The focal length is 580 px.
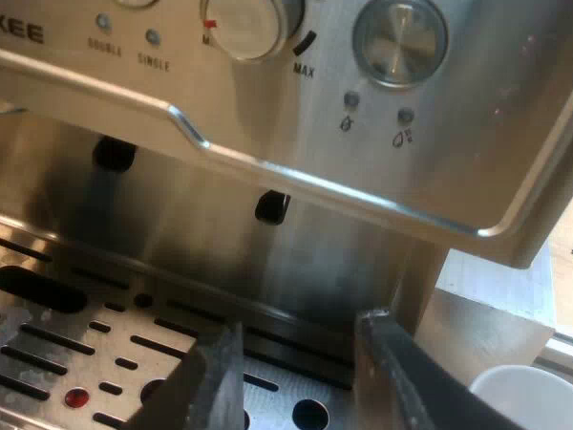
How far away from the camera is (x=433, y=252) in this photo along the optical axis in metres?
0.295

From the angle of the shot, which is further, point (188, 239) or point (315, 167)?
point (188, 239)

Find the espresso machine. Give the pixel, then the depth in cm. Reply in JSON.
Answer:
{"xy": [215, 227], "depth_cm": 32.6}

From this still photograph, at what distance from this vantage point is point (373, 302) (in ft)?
1.060

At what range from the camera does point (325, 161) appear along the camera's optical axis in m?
0.148

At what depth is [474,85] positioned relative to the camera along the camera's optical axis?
129 mm

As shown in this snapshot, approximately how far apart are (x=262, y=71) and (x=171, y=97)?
0.086ft

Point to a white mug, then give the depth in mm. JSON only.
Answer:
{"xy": [530, 404], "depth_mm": 308}

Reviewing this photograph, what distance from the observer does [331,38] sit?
0.131m

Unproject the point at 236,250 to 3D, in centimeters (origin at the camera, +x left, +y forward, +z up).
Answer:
(2.9, 33.1, -2.0)

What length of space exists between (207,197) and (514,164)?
20.3cm

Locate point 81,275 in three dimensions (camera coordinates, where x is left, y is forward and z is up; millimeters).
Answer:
(120, 345, -36)

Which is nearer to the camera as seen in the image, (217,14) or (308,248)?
(217,14)

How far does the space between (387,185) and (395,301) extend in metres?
0.183

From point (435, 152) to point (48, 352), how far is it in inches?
9.58

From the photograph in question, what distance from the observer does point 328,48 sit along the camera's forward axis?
0.434 feet

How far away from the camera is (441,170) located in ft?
0.464

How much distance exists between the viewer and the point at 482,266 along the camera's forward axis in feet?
1.249

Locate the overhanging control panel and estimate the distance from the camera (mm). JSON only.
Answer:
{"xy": [511, 103], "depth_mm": 129}

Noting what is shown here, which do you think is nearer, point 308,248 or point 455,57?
point 455,57
